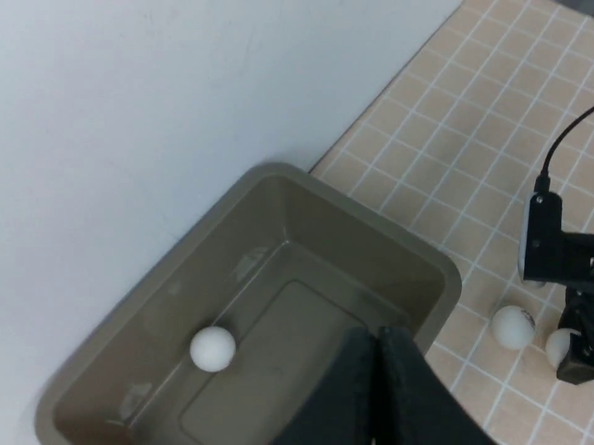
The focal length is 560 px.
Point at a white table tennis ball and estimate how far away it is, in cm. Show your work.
Location: (211, 343)
Endpoints: (203, 370), (221, 327)
Size in the image = sqrt((221 - 203)**2 + (370 - 327)**2) = 47 px
True size ~ 4.1 cm
Distance = focal length * true size / size in the image = 560 * 4.1 / 47 = 48.9 cm
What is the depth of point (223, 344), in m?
0.52
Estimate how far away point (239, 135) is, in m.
0.48
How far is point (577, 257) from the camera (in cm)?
43.2
